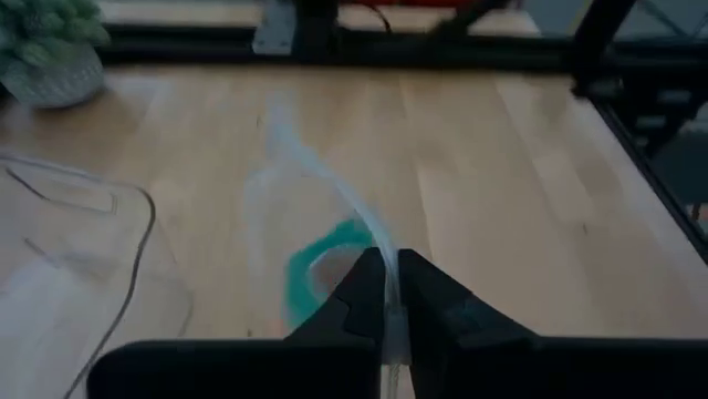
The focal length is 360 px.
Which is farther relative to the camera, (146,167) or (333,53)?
(333,53)

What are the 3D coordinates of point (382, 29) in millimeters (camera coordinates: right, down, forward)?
(37, -248, 511)

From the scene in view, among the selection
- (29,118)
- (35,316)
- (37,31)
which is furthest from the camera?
(29,118)

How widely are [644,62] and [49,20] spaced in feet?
2.365

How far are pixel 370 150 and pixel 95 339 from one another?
0.289 meters

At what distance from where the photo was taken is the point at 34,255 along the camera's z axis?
294 millimetres

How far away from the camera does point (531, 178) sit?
1.232 feet

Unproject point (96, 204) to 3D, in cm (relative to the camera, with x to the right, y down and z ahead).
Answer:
(-24.0, 0.2, 32.8)

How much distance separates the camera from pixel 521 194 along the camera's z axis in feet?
1.186

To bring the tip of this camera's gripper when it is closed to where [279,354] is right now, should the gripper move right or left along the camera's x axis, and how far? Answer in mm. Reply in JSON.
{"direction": "left", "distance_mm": 18}

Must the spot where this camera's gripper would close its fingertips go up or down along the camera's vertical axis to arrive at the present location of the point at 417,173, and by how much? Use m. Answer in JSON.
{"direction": "up", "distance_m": 0.049}

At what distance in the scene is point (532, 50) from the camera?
1.680 feet

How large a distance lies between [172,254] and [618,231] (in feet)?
1.338

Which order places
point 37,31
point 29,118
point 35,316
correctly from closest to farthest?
point 35,316
point 37,31
point 29,118

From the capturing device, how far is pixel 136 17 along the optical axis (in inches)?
21.10

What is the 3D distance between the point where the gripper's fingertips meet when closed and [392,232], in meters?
0.217

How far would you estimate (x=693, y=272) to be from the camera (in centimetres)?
31.4

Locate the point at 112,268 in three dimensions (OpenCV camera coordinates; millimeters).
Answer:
(-199, 54, 290)

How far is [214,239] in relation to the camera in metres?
0.310

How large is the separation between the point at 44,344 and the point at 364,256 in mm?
284

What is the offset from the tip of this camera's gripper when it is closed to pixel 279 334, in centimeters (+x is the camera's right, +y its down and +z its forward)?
(-6.7, 7.8, 15.4)

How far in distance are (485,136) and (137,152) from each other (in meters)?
0.381

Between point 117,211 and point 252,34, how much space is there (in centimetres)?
30.0

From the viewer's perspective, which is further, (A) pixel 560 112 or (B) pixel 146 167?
(A) pixel 560 112

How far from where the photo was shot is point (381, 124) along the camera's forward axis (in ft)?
1.369

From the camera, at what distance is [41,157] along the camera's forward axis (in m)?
0.361

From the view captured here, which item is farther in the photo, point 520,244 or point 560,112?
point 560,112
